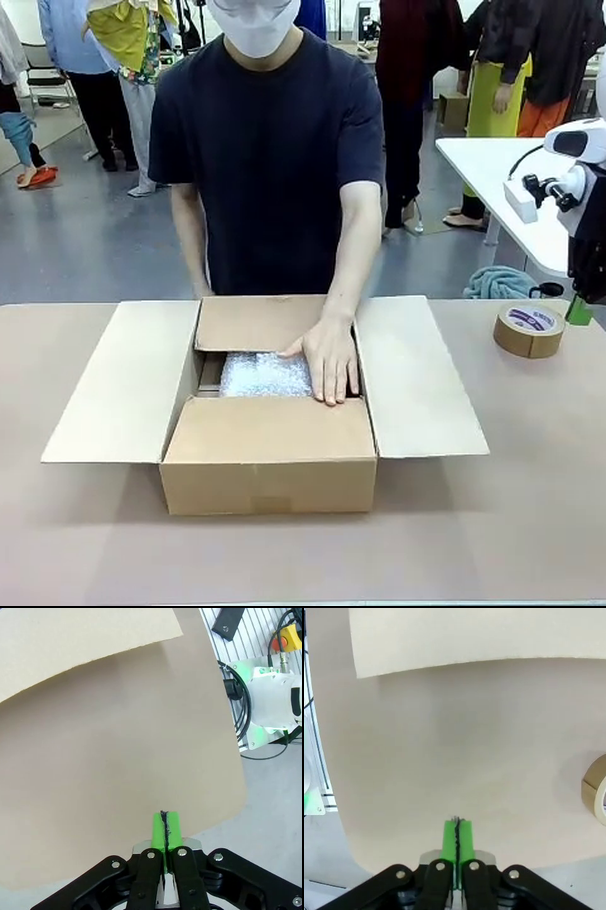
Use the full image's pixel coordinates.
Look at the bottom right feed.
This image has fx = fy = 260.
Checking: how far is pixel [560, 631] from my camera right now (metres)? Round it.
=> Around 0.22 m.
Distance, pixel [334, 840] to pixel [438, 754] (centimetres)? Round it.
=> Around 142 cm.
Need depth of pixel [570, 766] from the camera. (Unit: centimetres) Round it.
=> Around 38 cm.
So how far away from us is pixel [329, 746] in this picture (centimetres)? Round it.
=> Around 36 cm.
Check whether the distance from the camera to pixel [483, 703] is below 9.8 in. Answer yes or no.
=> No.
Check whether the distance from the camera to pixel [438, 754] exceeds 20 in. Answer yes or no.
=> No.
